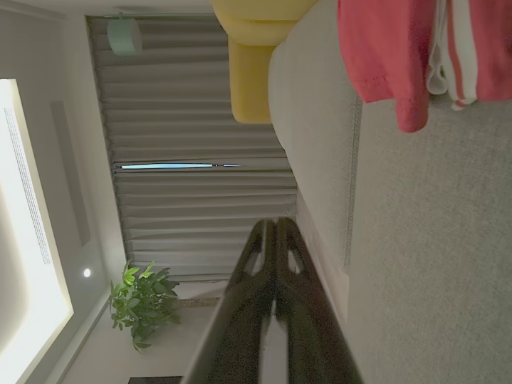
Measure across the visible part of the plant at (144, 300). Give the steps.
True span ≈ 70.8 cm
Endpoints: (113, 326), (171, 280)
Span in pixels = √((171 - 113)² + (326 - 280)²) = 74 px
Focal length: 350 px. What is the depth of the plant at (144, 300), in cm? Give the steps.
Depth = focal length × true span / span in pixels = 350 × 70.8 / 74 = 334.9 cm
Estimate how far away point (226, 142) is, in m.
3.73
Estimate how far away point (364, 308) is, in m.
0.35
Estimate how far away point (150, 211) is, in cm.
398.0
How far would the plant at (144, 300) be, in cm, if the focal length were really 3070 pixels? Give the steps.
Depth = focal length × true span / span in pixels = 3070 × 70.8 / 74 = 2937.2 cm
